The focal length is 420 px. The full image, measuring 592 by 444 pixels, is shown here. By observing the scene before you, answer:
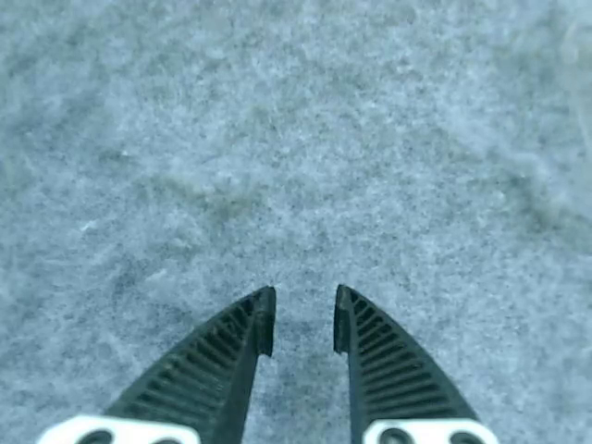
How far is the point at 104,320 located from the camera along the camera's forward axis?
5.39 inches

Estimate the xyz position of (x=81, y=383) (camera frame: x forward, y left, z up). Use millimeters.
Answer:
(134, 72, -52)

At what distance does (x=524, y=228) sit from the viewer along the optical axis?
136mm

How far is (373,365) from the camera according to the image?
9.2 cm

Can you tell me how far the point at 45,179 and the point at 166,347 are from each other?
7.1cm

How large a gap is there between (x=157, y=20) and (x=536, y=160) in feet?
0.46

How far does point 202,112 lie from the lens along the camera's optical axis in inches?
5.72

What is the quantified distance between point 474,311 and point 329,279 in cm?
4.7

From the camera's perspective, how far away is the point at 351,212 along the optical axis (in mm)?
139

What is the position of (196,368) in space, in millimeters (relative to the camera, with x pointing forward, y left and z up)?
(90, 24, -31)

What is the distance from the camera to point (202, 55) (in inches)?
5.84

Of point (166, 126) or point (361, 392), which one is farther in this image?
point (166, 126)

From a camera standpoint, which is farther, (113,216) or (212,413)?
(113,216)

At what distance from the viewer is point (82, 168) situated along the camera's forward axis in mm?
144

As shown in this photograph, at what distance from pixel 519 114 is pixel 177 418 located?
0.14 m

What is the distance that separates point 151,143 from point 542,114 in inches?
5.24

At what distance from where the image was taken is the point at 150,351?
0.443ft

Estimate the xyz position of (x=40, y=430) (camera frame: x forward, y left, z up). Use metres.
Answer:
(0.133, 0.085, -0.067)

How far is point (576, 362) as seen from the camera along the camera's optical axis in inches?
5.12

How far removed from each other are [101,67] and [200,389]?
12.1 cm

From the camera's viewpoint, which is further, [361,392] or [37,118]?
[37,118]
